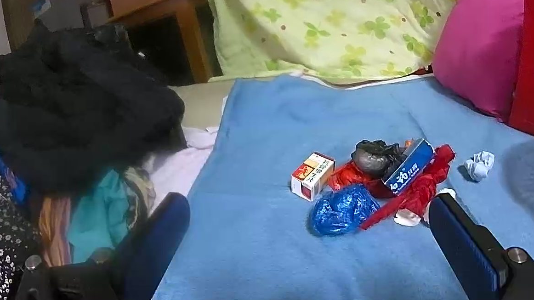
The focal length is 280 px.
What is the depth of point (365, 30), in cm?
106.5
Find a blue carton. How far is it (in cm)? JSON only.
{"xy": [418, 152], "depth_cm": 39.3}
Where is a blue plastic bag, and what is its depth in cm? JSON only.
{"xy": [339, 212], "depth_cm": 38.9}
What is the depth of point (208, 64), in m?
1.115
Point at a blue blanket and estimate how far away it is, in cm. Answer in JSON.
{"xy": [250, 285], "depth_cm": 34.4}
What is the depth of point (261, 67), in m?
1.178
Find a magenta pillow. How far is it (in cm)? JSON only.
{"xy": [477, 50], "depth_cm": 61.2}
